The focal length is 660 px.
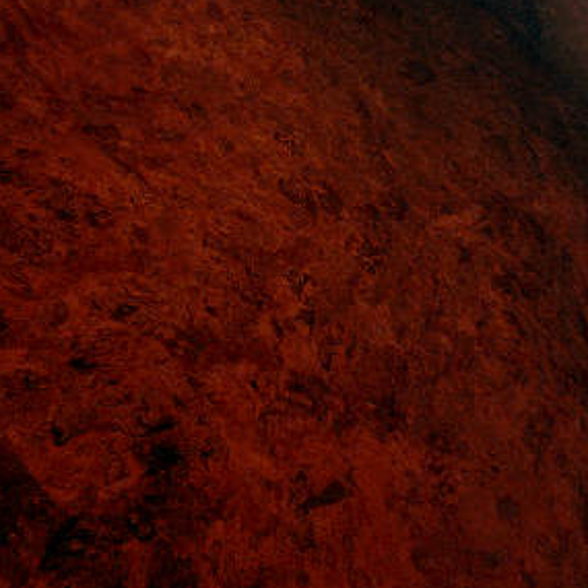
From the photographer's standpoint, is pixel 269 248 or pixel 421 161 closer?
pixel 269 248

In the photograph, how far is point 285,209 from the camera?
279 centimetres

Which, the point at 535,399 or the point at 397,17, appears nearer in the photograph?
the point at 535,399

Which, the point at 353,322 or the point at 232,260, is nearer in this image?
the point at 232,260

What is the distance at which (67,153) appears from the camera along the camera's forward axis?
2.30 m

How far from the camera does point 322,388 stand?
2.40 m

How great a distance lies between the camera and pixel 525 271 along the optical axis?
373cm

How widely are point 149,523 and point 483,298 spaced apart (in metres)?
2.23

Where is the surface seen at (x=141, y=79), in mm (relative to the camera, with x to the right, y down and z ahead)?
(-660, -922, 2793)

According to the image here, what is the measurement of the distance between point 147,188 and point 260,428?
3.16 feet

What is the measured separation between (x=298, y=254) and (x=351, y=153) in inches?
37.4

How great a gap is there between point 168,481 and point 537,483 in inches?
67.3

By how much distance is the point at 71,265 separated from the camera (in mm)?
2018

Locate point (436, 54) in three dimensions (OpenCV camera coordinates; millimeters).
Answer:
(960, -1636, 4548)

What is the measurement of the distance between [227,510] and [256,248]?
41.3 inches

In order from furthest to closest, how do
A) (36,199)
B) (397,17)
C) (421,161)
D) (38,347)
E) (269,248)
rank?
(397,17), (421,161), (269,248), (36,199), (38,347)

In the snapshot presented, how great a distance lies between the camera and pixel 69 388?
5.80ft

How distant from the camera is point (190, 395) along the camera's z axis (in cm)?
198

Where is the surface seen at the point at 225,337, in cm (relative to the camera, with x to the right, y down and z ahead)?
(-23, 14, 220)

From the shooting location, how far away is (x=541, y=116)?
4.84 meters

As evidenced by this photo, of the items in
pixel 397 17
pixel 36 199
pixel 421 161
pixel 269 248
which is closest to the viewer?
pixel 36 199

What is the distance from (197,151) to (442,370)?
55.5 inches

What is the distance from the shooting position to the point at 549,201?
418 centimetres
